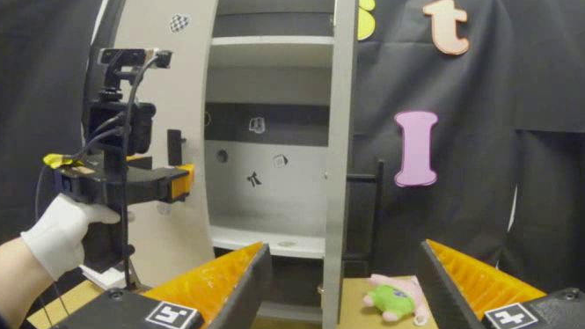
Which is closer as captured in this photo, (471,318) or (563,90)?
(471,318)

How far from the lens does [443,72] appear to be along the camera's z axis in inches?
35.85

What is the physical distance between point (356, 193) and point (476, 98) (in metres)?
0.65

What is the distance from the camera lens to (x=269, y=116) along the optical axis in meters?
0.83

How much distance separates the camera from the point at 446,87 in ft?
2.97

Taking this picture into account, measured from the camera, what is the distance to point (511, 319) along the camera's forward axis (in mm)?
56

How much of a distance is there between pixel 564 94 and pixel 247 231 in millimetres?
1122

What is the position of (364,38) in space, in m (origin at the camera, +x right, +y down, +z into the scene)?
(0.256, -0.533, 0.928)

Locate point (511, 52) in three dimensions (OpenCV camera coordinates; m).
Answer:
(0.901, -0.523, 0.824)

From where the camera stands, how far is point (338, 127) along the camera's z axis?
0.723 ft

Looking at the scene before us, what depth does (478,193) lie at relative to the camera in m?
0.96

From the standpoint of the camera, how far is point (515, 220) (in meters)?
0.89

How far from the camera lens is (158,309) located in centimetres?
7.9

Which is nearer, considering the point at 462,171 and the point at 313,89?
the point at 313,89

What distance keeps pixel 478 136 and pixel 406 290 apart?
0.71m

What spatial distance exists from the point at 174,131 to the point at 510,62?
1.23 meters

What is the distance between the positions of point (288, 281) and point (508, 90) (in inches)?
45.45

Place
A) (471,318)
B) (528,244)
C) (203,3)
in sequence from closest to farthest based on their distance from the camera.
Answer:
(471,318), (203,3), (528,244)

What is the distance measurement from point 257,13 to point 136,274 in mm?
891

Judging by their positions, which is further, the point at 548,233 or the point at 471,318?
the point at 548,233

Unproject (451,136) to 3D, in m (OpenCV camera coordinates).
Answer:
(0.599, -0.111, 0.939)

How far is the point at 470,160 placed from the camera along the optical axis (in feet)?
3.09

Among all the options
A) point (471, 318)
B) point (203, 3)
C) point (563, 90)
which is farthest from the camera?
point (563, 90)
